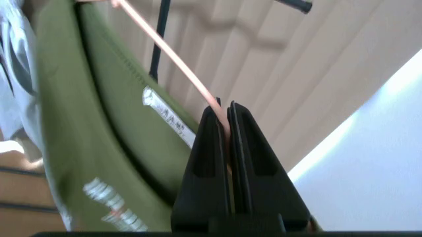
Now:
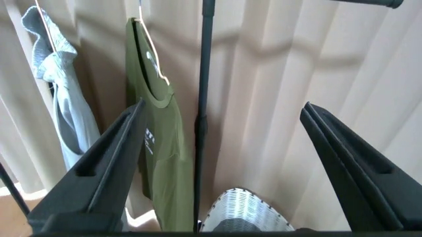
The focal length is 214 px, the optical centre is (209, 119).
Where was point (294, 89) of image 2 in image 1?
[233, 62]
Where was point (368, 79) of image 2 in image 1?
[289, 62]
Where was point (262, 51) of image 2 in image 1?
[211, 23]
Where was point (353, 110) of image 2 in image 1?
[276, 86]
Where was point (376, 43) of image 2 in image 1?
[298, 35]
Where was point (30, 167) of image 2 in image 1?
out of view
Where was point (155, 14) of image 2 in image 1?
out of view
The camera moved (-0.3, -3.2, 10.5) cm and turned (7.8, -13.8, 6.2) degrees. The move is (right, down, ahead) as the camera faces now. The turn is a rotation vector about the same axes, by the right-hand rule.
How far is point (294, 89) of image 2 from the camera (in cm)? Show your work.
Match in image 1: (233, 62)
Lens distortion: small
Without the rotation = (233, 62) rotated by (-7.8, 13.8, -6.2) degrees = (281, 85)
Shift in x = 281 - 294 = -13 px
Pixels from centre = 281 - 209 = 72 px
Depth = (focal length × move right - pixels from centre × move ahead) / shift = (214 × (-0.3) - 72 × 10.5) / (-13) = (-64.2 - 756) / (-13) = -820.2 / (-13) = 63.1 cm
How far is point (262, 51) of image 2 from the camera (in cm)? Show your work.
Match in image 1: (211, 23)
Lens distortion: small
Without the rotation = (211, 23) rotated by (-7.8, 13.8, -6.2) degrees = (253, 52)
Shift in x = 253 - 262 = -9 px, too small to triangulate
Depth ≈ 57.1 cm
